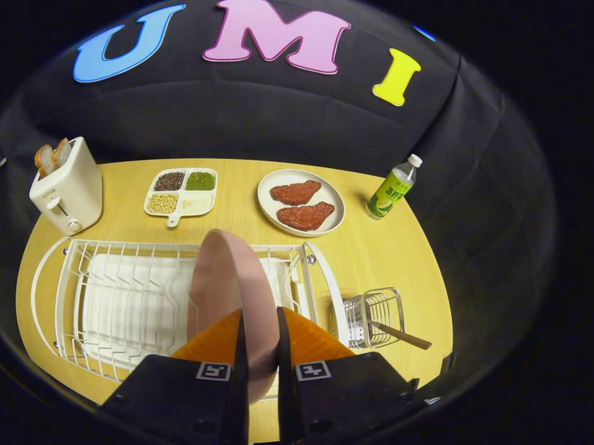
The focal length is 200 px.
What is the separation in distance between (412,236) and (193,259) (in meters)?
0.566

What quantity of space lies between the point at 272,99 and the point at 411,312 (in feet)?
2.262

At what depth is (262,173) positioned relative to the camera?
51.8cm

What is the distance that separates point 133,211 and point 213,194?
0.186 meters

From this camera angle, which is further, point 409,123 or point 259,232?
point 409,123

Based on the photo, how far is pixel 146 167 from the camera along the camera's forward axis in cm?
42.1

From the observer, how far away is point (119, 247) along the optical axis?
266mm

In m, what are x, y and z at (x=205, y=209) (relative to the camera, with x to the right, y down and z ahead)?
(-0.184, -0.033, 0.381)

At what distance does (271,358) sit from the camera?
81 millimetres

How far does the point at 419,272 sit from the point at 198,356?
1.743 feet

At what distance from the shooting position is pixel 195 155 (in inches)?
21.02

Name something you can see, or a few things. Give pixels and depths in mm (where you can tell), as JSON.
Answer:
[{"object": "white plate", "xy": [301, 202], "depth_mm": 464}, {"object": "pink plate", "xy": [229, 291]}, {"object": "white toaster", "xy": [67, 191]}, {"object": "dish rack", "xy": [124, 296], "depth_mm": 220}, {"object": "green-labelled bottle", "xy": [390, 189], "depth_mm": 437}, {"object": "counter", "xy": [396, 253], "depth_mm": 466}]

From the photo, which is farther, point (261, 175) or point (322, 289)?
point (261, 175)

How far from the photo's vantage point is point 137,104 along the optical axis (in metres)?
0.310

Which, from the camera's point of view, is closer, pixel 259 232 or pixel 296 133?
pixel 259 232

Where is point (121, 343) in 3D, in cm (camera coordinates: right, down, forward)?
(-26.0, 21.7, 16.3)

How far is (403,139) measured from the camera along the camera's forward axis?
71.8 cm

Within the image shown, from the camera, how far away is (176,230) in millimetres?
334
